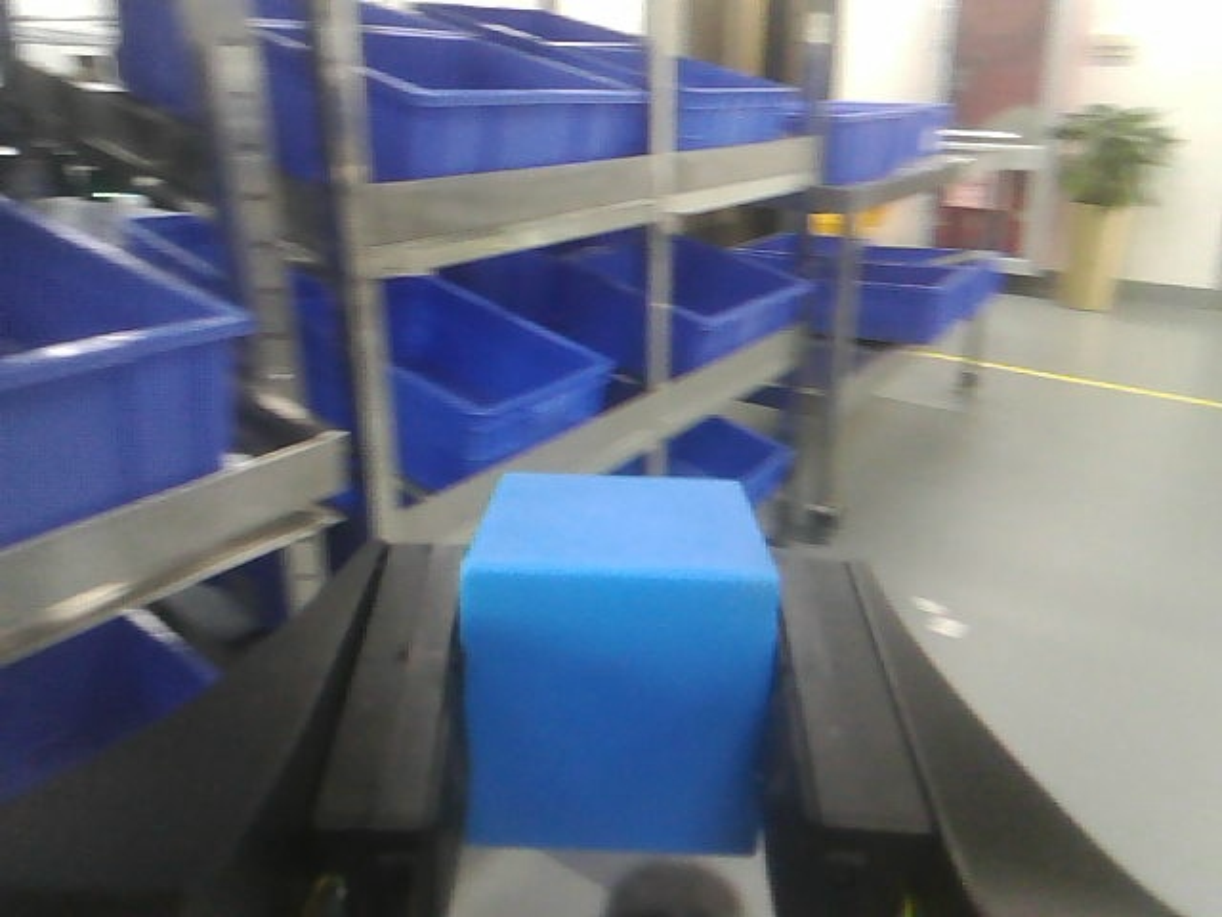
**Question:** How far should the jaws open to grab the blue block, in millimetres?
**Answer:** 33

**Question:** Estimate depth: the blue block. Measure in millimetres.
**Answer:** 99

